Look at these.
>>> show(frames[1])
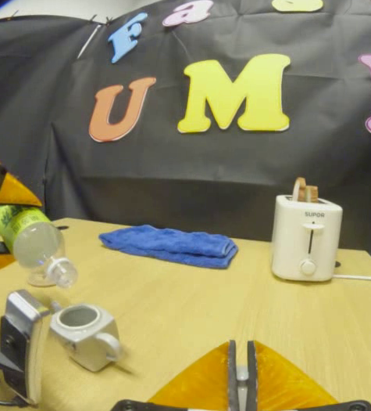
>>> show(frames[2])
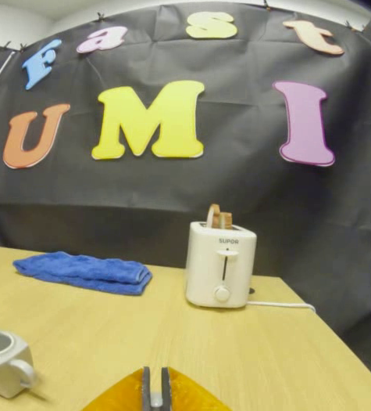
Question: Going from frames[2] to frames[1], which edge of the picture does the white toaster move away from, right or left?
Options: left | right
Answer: left

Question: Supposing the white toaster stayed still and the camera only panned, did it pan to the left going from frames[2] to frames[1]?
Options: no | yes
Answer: yes

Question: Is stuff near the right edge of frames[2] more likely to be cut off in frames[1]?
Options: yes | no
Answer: yes

